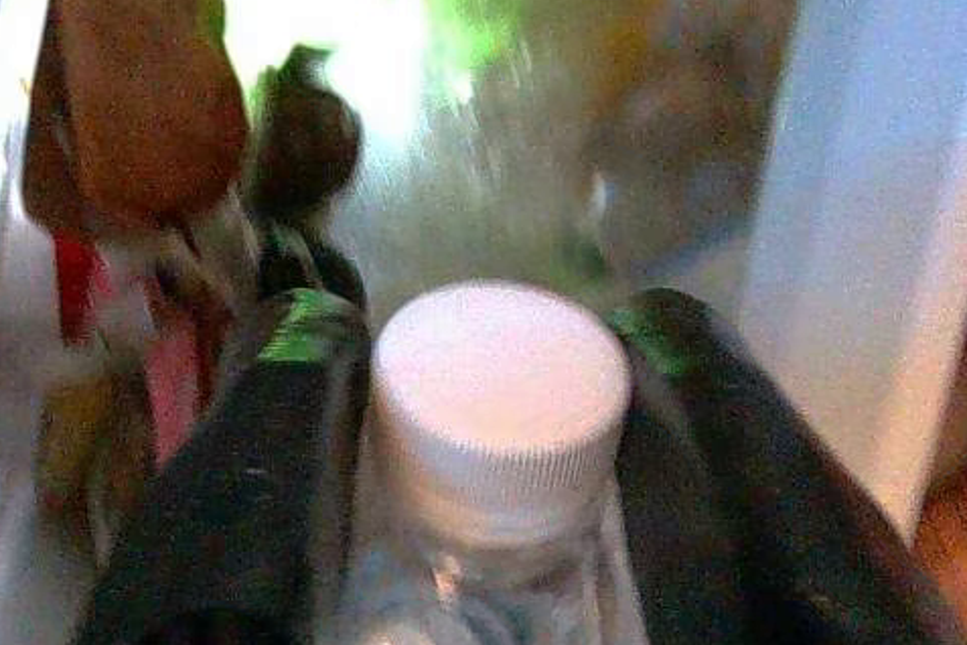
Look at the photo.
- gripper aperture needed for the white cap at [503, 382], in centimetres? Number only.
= 2.5
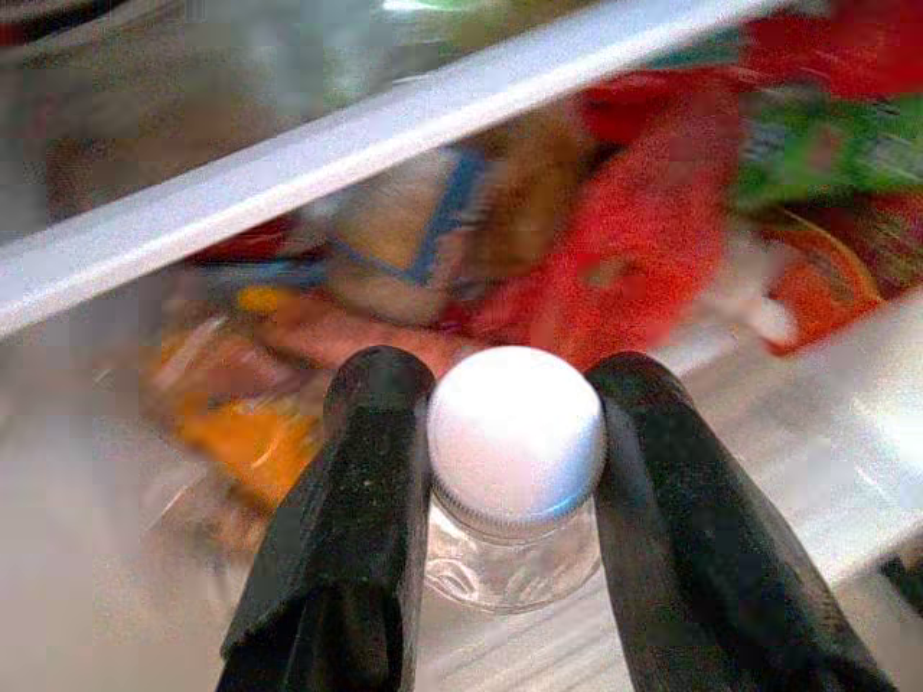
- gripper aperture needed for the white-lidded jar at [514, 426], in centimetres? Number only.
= 2.2
